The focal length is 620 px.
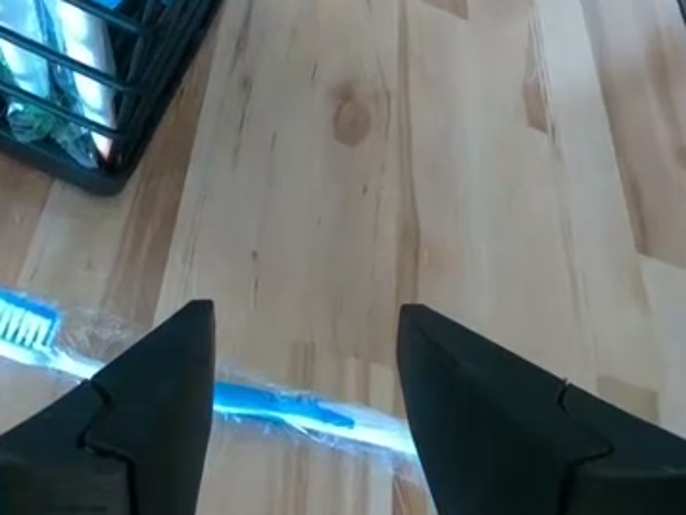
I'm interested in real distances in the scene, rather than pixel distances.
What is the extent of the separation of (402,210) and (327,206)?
35 millimetres

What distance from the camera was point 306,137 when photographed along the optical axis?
0.261 metres

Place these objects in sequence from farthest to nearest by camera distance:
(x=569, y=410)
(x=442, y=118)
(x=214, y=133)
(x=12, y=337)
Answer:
(x=442, y=118) > (x=214, y=133) > (x=12, y=337) > (x=569, y=410)

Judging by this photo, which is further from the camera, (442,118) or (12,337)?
(442,118)

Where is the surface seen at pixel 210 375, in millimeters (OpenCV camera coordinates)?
(-20, 18, 94)

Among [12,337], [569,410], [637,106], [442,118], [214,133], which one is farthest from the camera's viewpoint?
[637,106]

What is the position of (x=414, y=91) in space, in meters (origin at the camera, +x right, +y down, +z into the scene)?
(0.033, -0.080, 0.305)

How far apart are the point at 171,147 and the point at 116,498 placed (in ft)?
0.631

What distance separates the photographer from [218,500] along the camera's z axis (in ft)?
0.598

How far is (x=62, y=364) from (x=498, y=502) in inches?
5.50

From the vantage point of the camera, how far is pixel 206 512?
0.179m

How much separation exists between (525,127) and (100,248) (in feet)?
0.742

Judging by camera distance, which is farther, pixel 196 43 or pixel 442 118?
pixel 442 118

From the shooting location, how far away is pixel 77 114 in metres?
0.180

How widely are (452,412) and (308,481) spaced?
124 mm

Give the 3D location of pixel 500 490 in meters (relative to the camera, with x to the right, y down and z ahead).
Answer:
(0.018, 0.027, 0.076)

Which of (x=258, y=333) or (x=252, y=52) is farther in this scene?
(x=252, y=52)

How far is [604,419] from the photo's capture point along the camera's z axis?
71mm

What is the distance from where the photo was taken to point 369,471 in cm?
20.9

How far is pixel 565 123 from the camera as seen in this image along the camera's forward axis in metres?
0.348

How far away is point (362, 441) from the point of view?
0.209m

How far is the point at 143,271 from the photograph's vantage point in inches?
7.95

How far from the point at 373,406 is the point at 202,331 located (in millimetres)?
139
